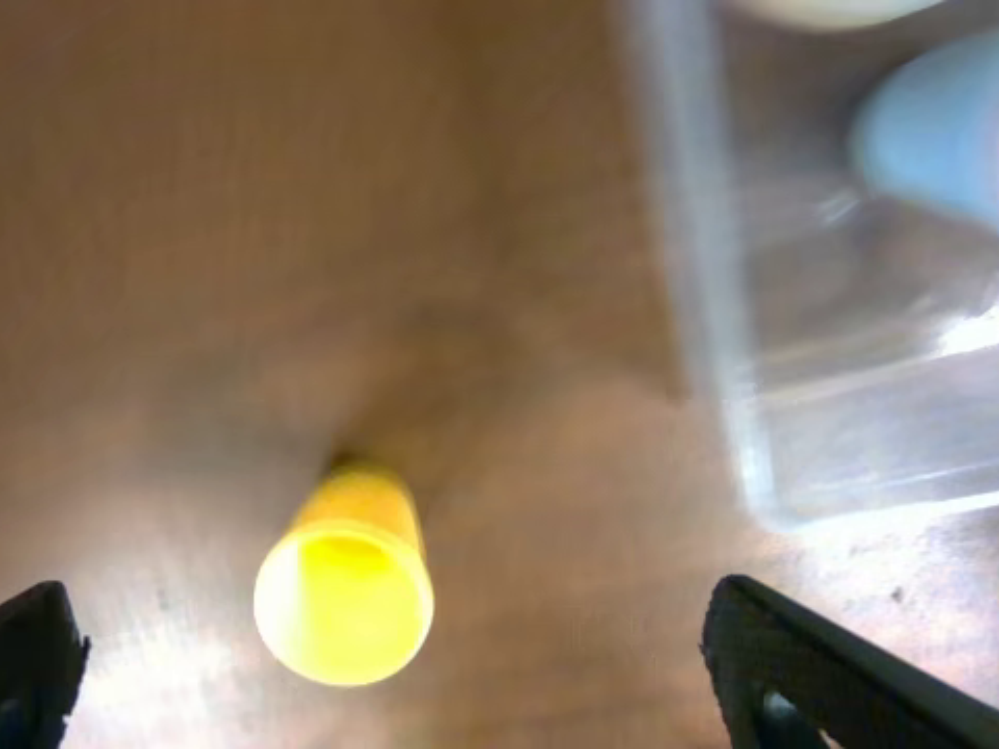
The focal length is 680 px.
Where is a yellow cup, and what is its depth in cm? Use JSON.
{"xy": [344, 593], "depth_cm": 33.0}
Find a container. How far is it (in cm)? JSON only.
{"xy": [871, 315], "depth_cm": 31.8}
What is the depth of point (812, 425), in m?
0.34
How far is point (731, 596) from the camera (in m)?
0.09
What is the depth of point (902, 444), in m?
0.34
